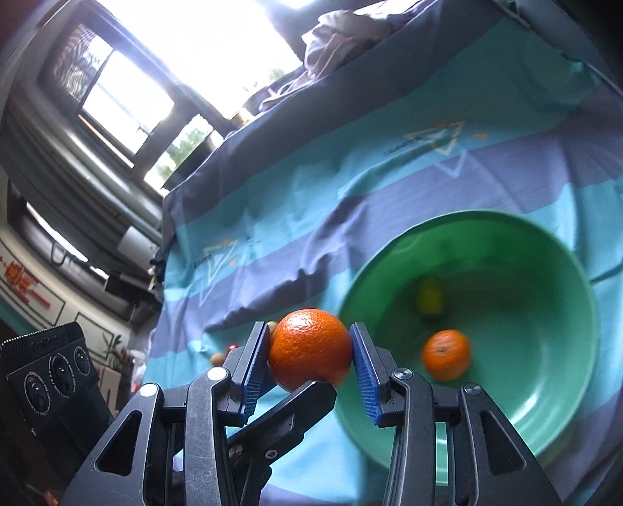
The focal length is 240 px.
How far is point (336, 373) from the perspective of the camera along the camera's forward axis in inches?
3.95

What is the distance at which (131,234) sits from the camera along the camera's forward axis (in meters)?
1.039

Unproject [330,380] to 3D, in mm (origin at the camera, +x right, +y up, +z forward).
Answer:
(9, -51, 100)

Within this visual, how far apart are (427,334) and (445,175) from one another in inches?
9.68

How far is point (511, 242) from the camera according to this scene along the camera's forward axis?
0.494ft

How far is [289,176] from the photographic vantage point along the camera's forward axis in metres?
0.540

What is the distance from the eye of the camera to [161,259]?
0.762 m

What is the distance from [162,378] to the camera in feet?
1.494

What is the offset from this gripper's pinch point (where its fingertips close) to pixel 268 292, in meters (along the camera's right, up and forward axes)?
(-0.064, -0.001, 0.226)

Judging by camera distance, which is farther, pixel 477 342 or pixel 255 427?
pixel 477 342

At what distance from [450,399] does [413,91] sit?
580mm

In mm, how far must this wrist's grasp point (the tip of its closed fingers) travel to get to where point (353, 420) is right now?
75

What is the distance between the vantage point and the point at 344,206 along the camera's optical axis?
383mm

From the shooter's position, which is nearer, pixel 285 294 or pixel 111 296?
pixel 285 294

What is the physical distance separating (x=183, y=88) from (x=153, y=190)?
26.85 inches

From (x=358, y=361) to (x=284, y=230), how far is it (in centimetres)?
41.1

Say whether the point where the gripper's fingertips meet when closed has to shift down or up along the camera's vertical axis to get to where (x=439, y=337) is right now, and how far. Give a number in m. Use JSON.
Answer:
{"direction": "down", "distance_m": 0.021}

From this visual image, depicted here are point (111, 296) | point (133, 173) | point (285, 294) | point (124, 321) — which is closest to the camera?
point (285, 294)

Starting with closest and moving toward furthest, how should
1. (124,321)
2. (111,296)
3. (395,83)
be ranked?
(395,83), (111,296), (124,321)

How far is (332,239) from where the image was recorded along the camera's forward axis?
13.84 inches

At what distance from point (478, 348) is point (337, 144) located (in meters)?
0.489

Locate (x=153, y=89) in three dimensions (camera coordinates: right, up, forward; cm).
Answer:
(-89.7, 102.0, 86.5)

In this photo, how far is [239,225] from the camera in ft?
1.993

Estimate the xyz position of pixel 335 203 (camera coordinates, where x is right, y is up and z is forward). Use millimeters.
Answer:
(45, 117, 427)

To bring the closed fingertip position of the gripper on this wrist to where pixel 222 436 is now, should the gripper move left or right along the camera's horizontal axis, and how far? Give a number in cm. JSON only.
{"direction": "left", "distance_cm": 2.7}

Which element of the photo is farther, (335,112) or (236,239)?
(236,239)

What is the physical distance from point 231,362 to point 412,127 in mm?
532
